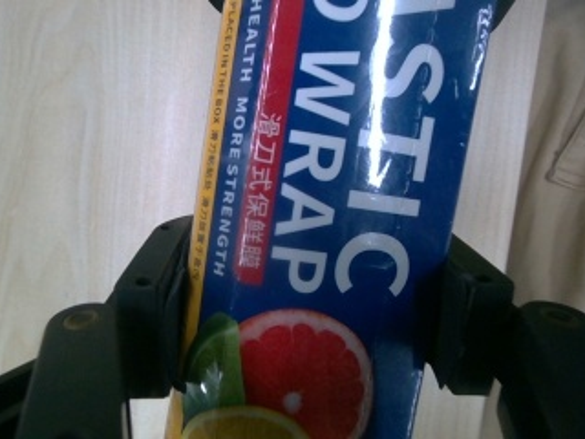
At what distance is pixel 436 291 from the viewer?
7.8 centimetres

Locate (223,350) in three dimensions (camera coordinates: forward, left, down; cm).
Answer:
(7.1, 1.3, 2.4)

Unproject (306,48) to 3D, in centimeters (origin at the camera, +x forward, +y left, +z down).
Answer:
(6.8, -0.2, -2.9)

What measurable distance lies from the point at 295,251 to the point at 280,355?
19mm

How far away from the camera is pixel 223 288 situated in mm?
72

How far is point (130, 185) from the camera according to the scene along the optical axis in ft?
0.642

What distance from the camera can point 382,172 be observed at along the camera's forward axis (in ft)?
0.235

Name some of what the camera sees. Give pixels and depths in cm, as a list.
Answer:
- box (344, 138): 7.0 cm

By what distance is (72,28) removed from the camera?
0.614 feet

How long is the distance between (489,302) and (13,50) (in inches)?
9.05

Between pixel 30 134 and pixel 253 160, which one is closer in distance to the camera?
pixel 253 160

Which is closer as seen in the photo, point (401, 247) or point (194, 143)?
point (401, 247)

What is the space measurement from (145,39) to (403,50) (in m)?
0.165

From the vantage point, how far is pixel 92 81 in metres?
0.190

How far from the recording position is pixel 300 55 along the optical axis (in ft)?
0.223

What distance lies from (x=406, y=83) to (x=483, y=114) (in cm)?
16.5

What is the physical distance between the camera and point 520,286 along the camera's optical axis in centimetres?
26.9
